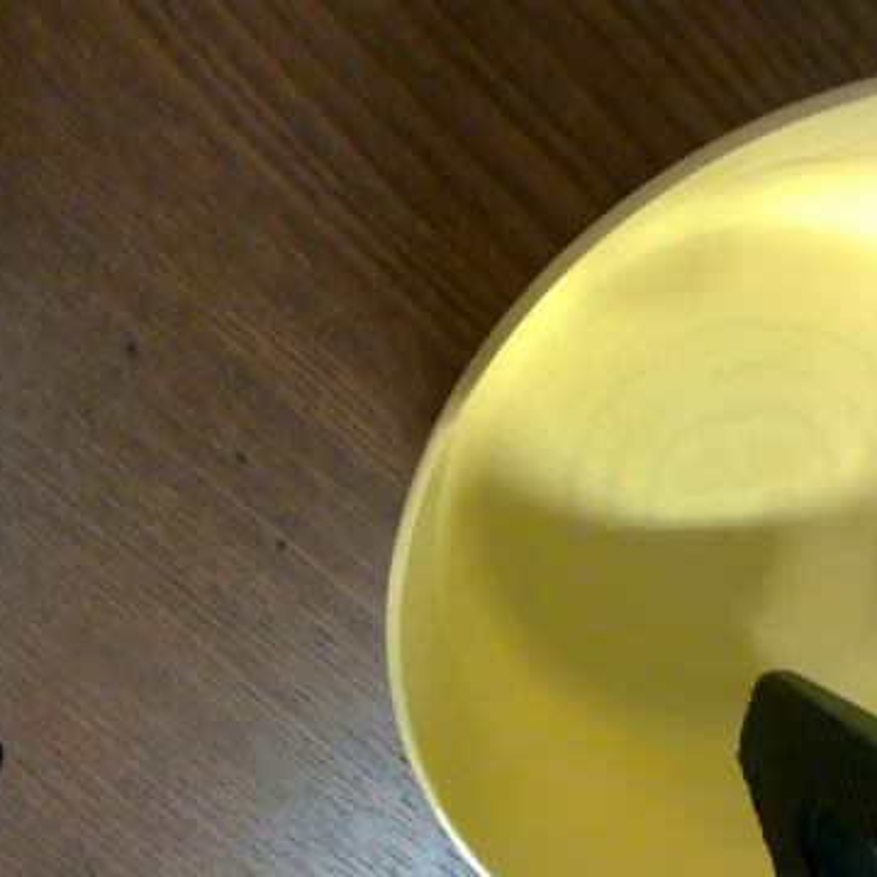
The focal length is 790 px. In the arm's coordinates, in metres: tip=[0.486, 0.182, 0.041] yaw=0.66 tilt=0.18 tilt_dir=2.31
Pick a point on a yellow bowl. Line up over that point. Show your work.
Yellow bowl: pixel (788, 461)
Going straight down, the gripper lands at: (375, 554)
Error right in the picture: about 0.070 m
Error up in the picture: about 0.019 m
Picture right, in the arm's axes = (cos(yaw), sin(yaw)) = (cos(0.66), sin(0.66)) = (0.790, 0.613)
Picture up, in the arm's axes = (-sin(yaw), cos(yaw)) = (-0.613, 0.790)
Move = error right * picture right + error up * picture up = 0.070 * (0.790, 0.613) + 0.019 * (-0.613, 0.790) = (0.044, 0.058) m
Target = tip + move = (0.486, 0.182) + (0.044, 0.058) = (0.530, 0.240) m
Length of the move = sqrt(0.044^2 + 0.058^2) = 0.073 m
Lined up before moving (within 0.02 m)? 0.073 >= 0.02, so no
